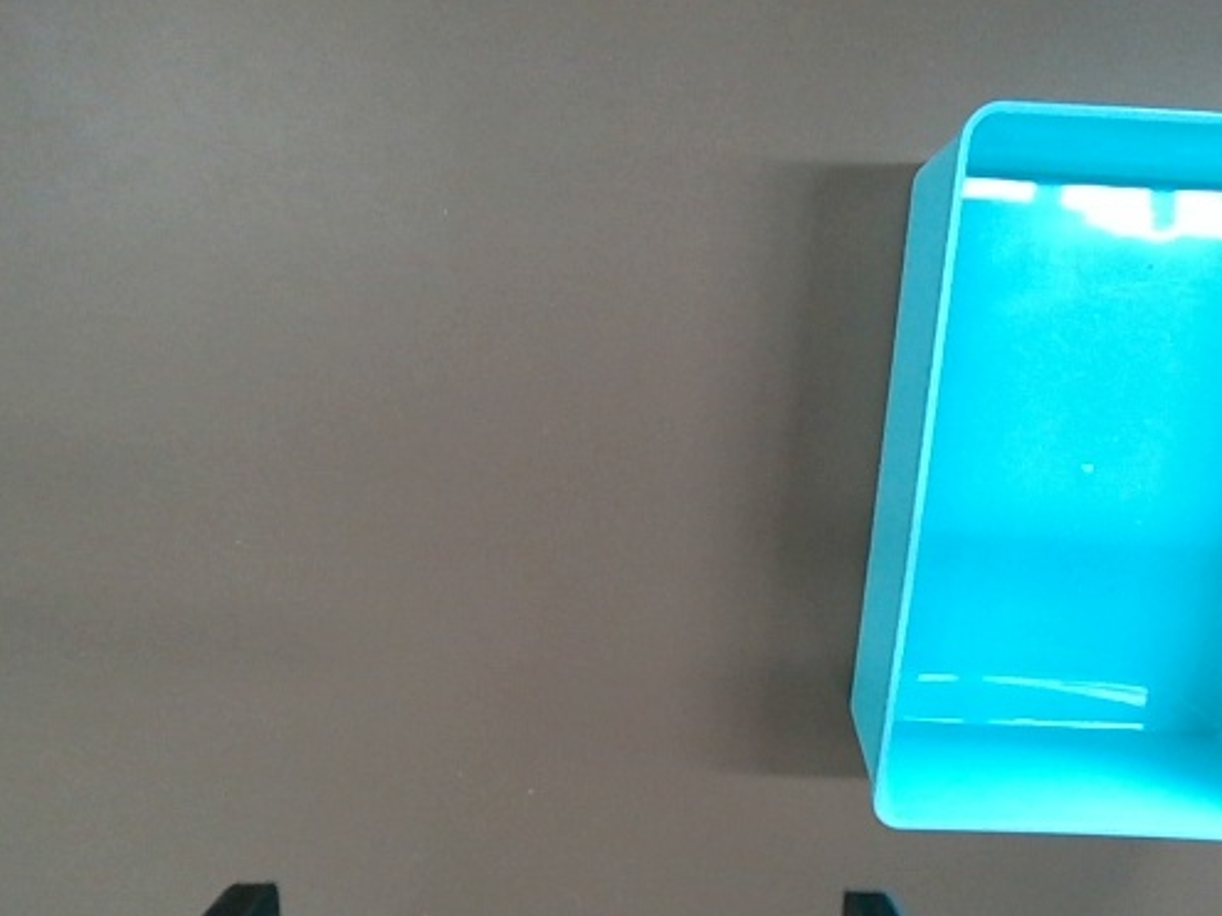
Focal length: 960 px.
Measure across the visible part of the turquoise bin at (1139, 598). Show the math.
Physical span ≈ 32.0 cm
Edges: (1125, 832), (1164, 112)
Apparent span = √((1164 − 1125)² + (832 − 112)²) = 721 px
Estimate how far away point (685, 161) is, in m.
0.47
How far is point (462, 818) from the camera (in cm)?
56.7
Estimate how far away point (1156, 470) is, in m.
0.50
